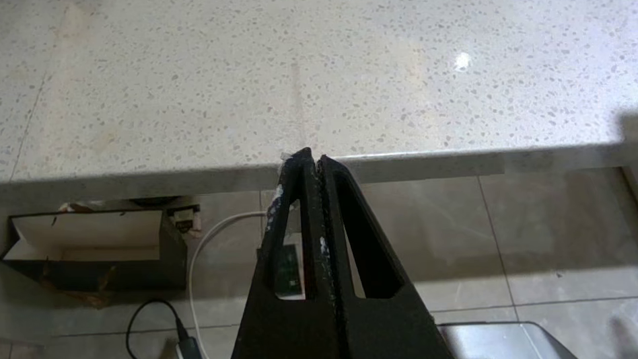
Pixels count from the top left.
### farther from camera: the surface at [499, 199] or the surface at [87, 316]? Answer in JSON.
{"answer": "surface at [499, 199]"}

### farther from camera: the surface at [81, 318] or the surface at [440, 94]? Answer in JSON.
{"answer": "surface at [81, 318]"}

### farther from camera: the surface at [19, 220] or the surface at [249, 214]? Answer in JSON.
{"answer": "surface at [249, 214]"}

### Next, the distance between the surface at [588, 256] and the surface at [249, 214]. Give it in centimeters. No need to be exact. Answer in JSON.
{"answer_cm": 88}

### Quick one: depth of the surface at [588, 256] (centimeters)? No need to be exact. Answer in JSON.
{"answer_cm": 118}

